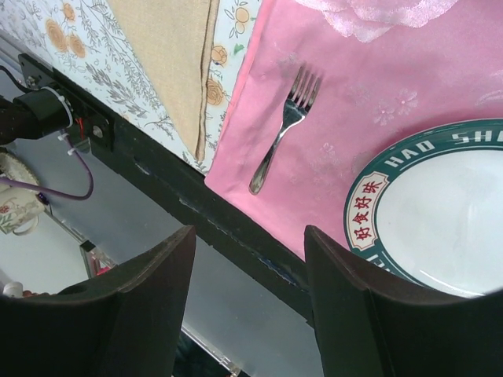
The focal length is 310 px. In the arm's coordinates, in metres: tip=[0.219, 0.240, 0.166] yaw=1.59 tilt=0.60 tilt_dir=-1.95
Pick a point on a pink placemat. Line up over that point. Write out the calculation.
Pink placemat: pixel (407, 67)
Going straight down, the gripper lands at: (348, 123)
Gap right in the image ≈ 0.032 m
Gap up in the image ≈ 0.048 m
Image right, in the arm's axes = (cos(yaw), sin(yaw)) = (cos(1.59), sin(1.59)) = (-0.019, 1.000)
Image up, in the arm's axes = (-sin(yaw), cos(yaw)) = (-1.000, -0.019)
Move = gap right × image right + gap up × image up = 0.032 × (-0.019, 1.000) + 0.048 × (-1.000, -0.019) = (-0.049, 0.031) m
New position = tip + move = (0.219, 0.240) + (-0.049, 0.031) = (0.170, 0.271) m
Distance to move = √((-0.049)² + 0.031²) = 0.058 m
Lined up before moving (within 0.02 m)? 0.058 ≥ 0.02, so no
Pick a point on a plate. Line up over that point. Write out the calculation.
Plate: pixel (423, 210)
Going straight down, the gripper lands at: (348, 123)
Gap right in the image ≈ 0.074 m
Gap up in the image ≈ -0.059 m
Image right, in the arm's axes = (cos(yaw), sin(yaw)) = (cos(1.59), sin(1.59)) = (-0.019, 1.000)
Image up, in the arm's axes = (-sin(yaw), cos(yaw)) = (-1.000, -0.019)
Move = gap right × image right + gap up × image up = 0.074 × (-0.019, 1.000) + (-0.059) × (-1.000, -0.019) = (0.058, 0.075) m
New position = tip + move = (0.219, 0.240) + (0.058, 0.075) = (0.277, 0.315) m
Distance to move = √(0.058² + 0.075²) = 0.095 m
Lined up before moving (within 0.02 m)? 0.095 ≥ 0.02, so no
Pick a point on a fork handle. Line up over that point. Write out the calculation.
Fork handle: pixel (259, 177)
Going straight down, the gripper lands at: (348, 123)
Gap right in the image ≈ -0.083 m
Gap up in the image ≈ -0.083 m
Image right, in the arm's axes = (cos(yaw), sin(yaw)) = (cos(1.59), sin(1.59)) = (-0.019, 1.000)
Image up, in the arm's axes = (-sin(yaw), cos(yaw)) = (-1.000, -0.019)
Move = gap right × image right + gap up × image up = -0.083 × (-0.019, 1.000) + (-0.083) × (-1.000, -0.019) = (0.085, -0.081) m
New position = tip + move = (0.219, 0.240) + (0.085, -0.081) = (0.304, 0.159) m
Distance to move = √(0.085² + (-0.081)²) = 0.117 m
Lined up before moving (within 0.02 m)? 0.117 ≥ 0.02, so no
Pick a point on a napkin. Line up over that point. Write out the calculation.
Napkin: pixel (168, 33)
Going straight down, the gripper lands at: (348, 123)
Gap right in the image ≈ -0.190 m
Gap up in the image ≈ 0.048 m
Image right, in the arm's axes = (cos(yaw), sin(yaw)) = (cos(1.59), sin(1.59)) = (-0.019, 1.000)
Image up, in the arm's axes = (-sin(yaw), cos(yaw)) = (-1.000, -0.019)
Move = gap right × image right + gap up × image up = -0.190 × (-0.019, 1.000) + 0.048 × (-1.000, -0.019) = (-0.044, -0.191) m
New position = tip + move = (0.219, 0.240) + (-0.044, -0.191) = (0.175, 0.049) m
Distance to move = √((-0.044)² + (-0.191)²) = 0.196 m
Lined up before moving (within 0.02 m)? 0.196 ≥ 0.02, so no
